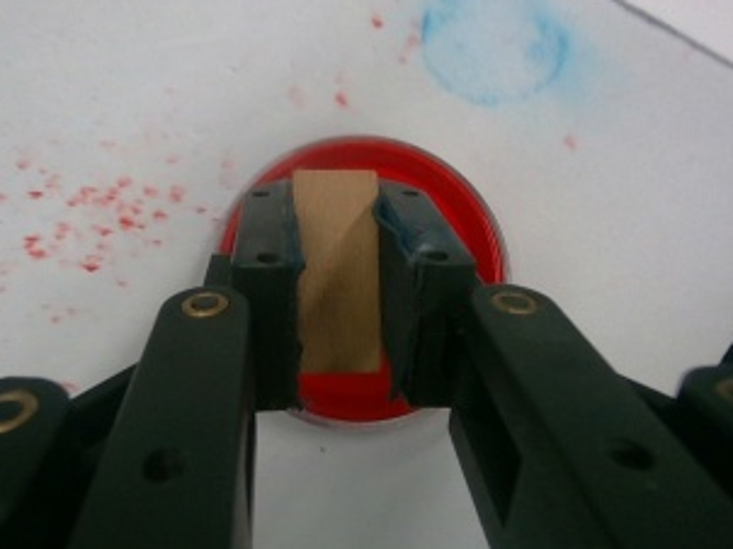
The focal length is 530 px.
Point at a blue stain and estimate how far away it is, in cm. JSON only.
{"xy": [493, 40], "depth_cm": 16.7}
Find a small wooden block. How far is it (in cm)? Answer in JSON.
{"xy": [333, 193], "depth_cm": 10.1}
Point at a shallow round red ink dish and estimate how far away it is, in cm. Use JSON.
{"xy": [341, 397], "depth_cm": 13.5}
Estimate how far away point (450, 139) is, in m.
0.162
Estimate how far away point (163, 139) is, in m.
0.167
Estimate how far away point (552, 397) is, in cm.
6.0
